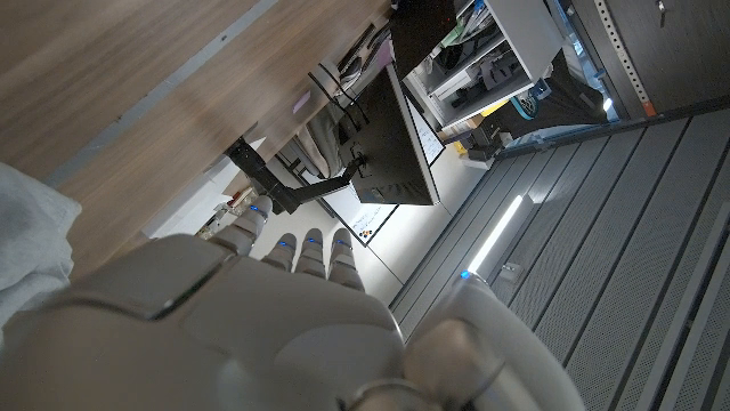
Q1. Is it the spot at pixel (x=220, y=198) or the spot at pixel (x=447, y=166) that's farther from the camera?
A1. the spot at pixel (x=447, y=166)

Q2. Tell me which of the spot at pixel (x=452, y=16) and the spot at pixel (x=225, y=16) is more distant from the lens.
A2. the spot at pixel (x=452, y=16)

Q3. farther from camera: the spot at pixel (x=569, y=192) or the spot at pixel (x=643, y=348)?
A3. the spot at pixel (x=569, y=192)

Q4. depth from camera for the spot at pixel (x=245, y=168)
[metres] Round it.
A4. 0.51 meters

